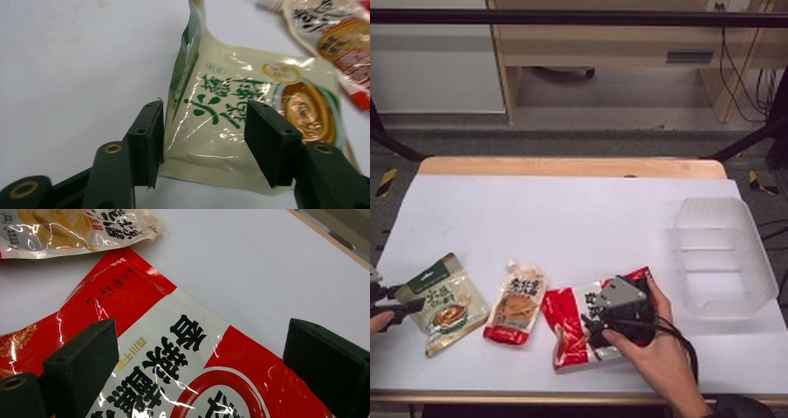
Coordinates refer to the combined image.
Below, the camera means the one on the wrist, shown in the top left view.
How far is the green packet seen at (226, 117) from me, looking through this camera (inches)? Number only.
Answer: 5.2
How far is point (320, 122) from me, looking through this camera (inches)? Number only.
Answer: 5.4
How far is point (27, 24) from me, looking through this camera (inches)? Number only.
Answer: 6.5
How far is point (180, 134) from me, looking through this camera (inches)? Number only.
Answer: 4.9
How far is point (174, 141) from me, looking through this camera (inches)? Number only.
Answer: 4.8
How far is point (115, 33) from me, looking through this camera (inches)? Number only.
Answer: 6.7
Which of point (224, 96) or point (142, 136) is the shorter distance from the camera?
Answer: point (142, 136)
